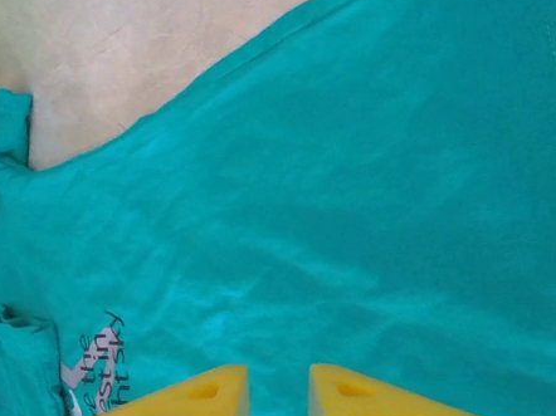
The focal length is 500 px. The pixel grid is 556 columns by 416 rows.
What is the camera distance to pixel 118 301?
307 millimetres

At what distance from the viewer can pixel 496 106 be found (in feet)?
0.528

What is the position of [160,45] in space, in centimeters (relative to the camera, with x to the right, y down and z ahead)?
(-6.5, -9.0, 27.2)

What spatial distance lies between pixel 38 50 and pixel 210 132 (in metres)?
0.206

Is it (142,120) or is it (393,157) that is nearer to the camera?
(393,157)

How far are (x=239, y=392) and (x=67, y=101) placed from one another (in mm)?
315

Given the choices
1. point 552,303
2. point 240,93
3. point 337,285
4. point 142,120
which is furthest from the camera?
point 142,120

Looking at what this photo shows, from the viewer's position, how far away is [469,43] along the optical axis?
0.165 meters

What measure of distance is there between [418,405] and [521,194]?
106 mm

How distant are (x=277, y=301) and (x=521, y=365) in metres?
0.102

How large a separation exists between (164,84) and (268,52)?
0.078 metres

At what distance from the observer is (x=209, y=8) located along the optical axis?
246mm

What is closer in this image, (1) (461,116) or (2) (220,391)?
(2) (220,391)

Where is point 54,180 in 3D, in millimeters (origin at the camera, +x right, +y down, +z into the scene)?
(-161, -20, 353)

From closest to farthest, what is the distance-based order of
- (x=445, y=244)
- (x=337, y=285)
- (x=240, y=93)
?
1. (x=445, y=244)
2. (x=337, y=285)
3. (x=240, y=93)

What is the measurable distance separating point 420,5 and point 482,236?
3.30 inches

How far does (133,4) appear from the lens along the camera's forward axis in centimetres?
28.6

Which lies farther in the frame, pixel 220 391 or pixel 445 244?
pixel 445 244

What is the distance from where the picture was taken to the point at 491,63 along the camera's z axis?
161mm

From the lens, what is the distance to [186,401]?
0.249 ft

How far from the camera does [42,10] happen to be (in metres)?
0.358

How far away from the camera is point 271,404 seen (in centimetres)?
23.0

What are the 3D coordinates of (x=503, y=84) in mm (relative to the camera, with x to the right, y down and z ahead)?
(73, -40, 159)
